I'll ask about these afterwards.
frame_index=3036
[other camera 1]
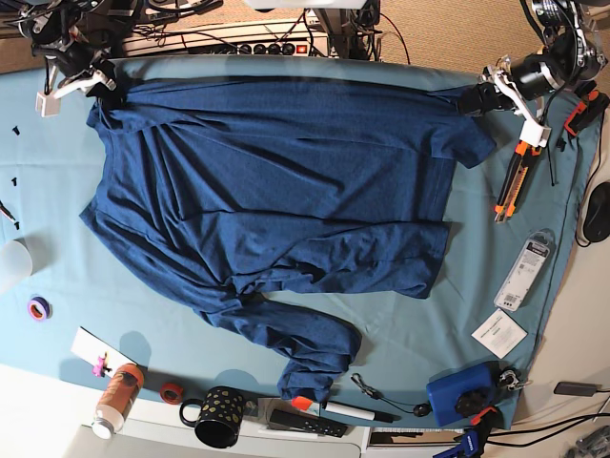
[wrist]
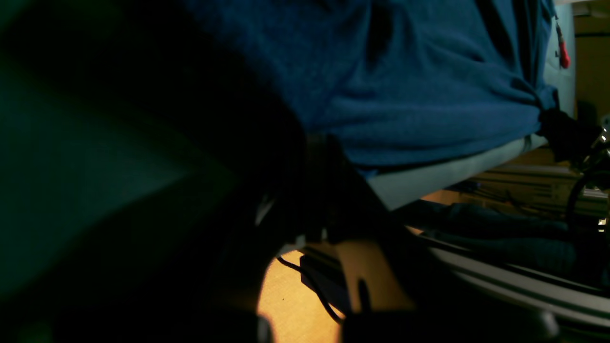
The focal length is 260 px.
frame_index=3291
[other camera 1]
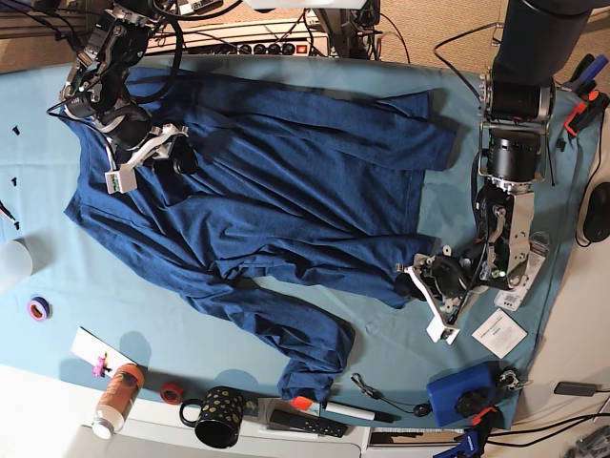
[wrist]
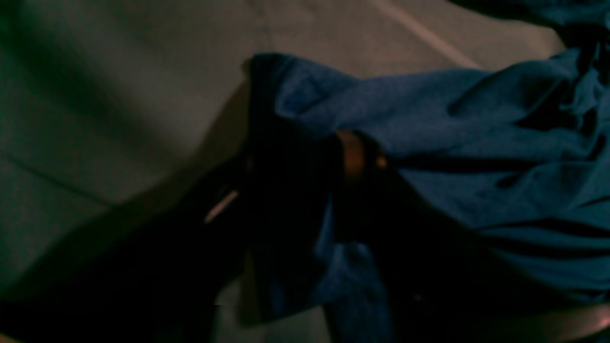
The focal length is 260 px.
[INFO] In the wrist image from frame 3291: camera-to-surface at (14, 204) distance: 102 millimeters
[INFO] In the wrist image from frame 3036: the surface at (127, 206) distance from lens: 86 millimeters
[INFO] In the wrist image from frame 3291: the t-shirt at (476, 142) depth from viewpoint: 154 millimeters
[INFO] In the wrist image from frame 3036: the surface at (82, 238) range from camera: 82 millimeters
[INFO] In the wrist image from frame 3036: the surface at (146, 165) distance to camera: 89 millimeters
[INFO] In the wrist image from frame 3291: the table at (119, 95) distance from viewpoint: 111 millimeters
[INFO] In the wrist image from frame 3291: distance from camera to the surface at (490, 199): 156 millimeters
